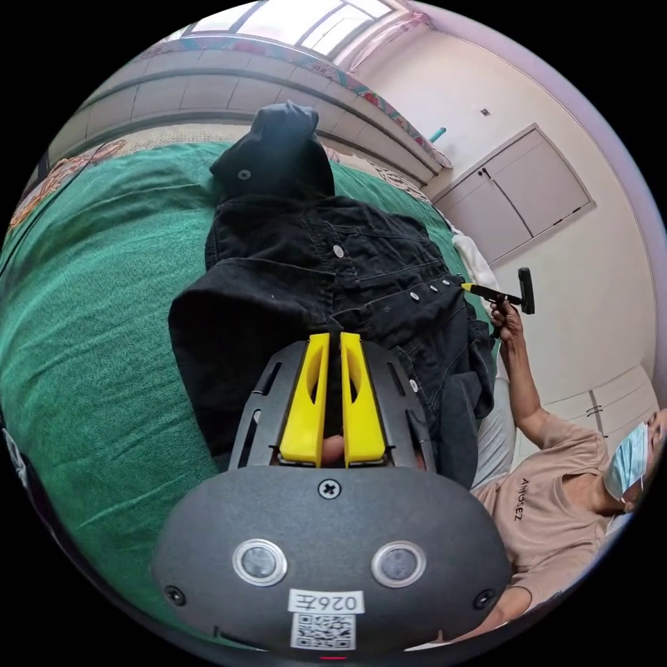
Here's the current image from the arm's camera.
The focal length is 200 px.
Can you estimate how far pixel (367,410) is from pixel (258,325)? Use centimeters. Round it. The distance is about 14 centimeters.
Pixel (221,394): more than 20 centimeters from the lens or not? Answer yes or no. No.
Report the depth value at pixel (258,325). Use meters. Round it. That's 0.18 meters.
